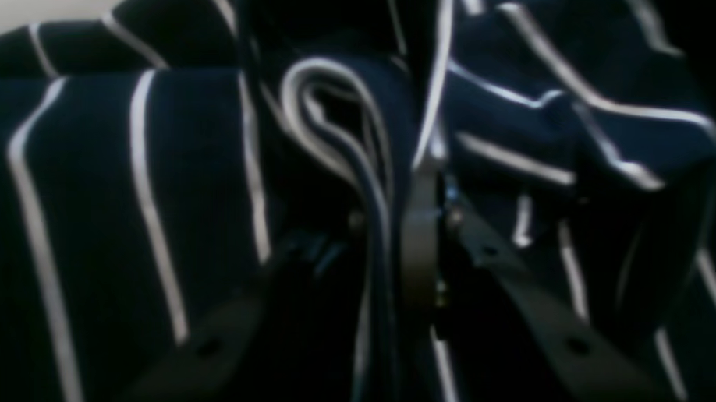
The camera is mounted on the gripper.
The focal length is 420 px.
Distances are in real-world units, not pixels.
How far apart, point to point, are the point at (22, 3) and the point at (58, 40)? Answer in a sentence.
My estimate is 3.0 centimeters.
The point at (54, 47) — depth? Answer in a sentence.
I'd estimate 14.9 centimeters.
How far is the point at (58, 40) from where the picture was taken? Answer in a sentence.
It's about 14.9 centimeters away.
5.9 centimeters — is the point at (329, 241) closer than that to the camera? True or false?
false
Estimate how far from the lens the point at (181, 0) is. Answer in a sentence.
I'd say 14.5 centimeters.
